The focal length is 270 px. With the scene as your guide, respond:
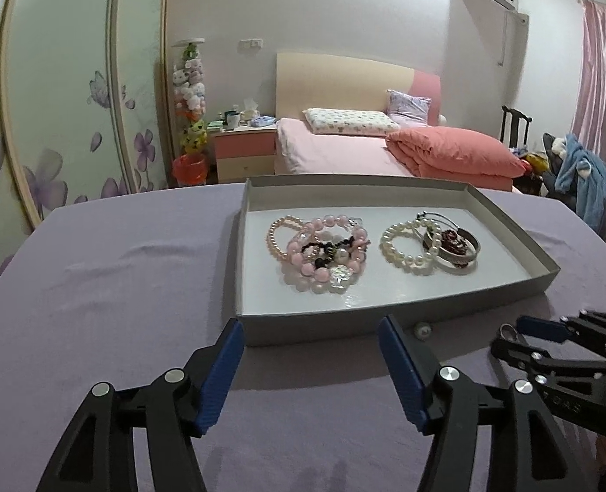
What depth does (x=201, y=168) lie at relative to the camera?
1.748m

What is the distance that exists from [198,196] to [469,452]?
367mm

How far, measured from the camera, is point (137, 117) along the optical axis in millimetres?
1258

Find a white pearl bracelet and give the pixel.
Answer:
[404, 244]

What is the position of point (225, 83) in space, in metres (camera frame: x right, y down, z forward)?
(-0.603, -1.255, 1.752)

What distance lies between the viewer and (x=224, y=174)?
1.880 metres

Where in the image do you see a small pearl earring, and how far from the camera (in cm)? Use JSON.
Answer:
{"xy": [422, 330], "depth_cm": 17.6}

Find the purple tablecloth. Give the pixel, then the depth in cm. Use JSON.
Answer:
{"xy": [116, 310], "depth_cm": 18.2}

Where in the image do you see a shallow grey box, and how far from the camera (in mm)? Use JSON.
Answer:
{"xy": [313, 325], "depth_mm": 160}

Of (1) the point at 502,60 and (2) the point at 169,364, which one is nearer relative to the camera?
(2) the point at 169,364

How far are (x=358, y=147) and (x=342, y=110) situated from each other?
59.7cm

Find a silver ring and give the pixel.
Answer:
[507,331]

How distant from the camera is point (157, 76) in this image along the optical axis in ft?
4.765

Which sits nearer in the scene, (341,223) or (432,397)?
(432,397)

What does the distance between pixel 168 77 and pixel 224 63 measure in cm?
43.7

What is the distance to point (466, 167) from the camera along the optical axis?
1079 mm

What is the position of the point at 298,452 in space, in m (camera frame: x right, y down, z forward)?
(-0.004, 0.112, 0.115)

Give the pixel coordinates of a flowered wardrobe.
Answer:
(50, 122)

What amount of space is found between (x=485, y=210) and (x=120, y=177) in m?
1.529

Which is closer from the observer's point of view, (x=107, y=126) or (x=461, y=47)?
(x=107, y=126)

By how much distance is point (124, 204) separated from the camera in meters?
0.326

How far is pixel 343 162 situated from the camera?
128.0 centimetres

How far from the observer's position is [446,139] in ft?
3.652
